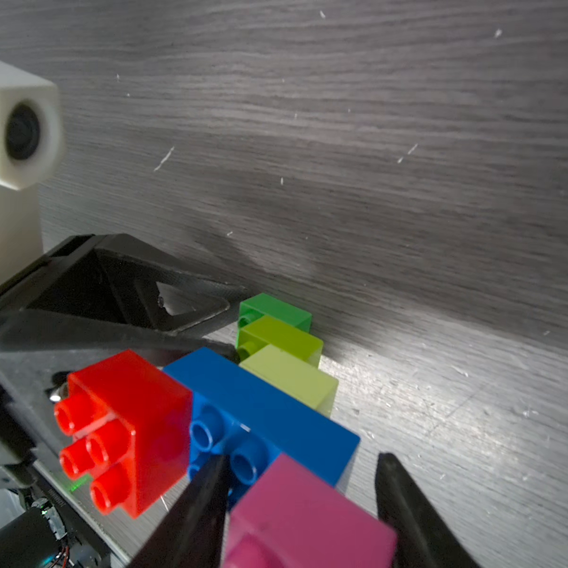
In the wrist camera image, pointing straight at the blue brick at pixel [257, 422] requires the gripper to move up.
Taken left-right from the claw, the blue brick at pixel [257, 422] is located 1.6 centimetres left.
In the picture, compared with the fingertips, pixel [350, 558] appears lower.
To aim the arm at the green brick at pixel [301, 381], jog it 0.4 centimetres left and 1.0 centimetres up.
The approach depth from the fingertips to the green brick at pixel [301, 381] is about 2.4 centimetres.
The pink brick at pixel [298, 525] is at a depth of 6.8 centimetres.
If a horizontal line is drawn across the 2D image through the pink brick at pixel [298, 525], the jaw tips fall above it.
